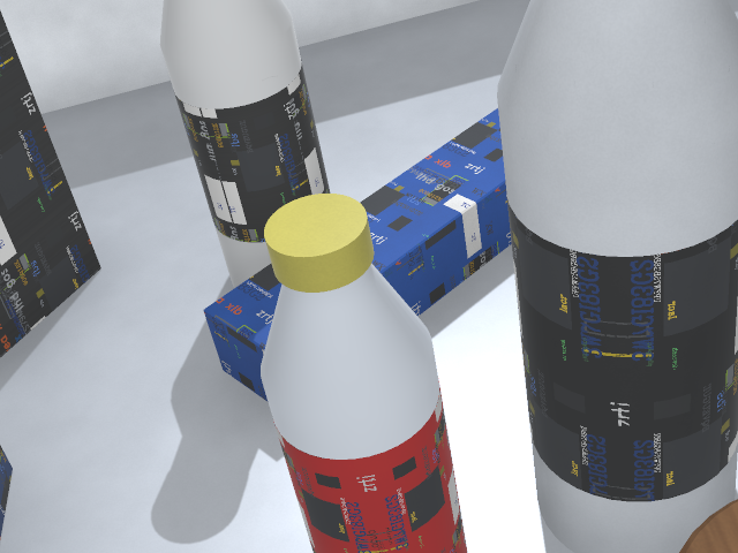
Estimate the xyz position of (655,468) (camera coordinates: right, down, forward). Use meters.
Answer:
(0.097, 0.065, 0.390)

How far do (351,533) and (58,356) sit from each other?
0.25m

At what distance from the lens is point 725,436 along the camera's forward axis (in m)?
0.40

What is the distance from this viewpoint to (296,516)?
0.47 meters

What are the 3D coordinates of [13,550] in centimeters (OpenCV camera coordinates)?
(-14.8, 11.4, 48.2)

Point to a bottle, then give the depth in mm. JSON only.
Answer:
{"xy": [355, 391], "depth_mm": 339}

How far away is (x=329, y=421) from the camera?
1.123 ft

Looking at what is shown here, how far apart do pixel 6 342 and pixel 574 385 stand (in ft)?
1.06

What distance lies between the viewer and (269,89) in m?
0.51

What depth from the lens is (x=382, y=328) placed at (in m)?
0.34

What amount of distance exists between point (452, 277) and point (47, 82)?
0.35 m

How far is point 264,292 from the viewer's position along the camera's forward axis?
1.720ft

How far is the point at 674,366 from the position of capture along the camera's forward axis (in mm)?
361

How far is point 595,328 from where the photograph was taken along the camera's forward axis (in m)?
0.35

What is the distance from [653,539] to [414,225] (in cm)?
19.5
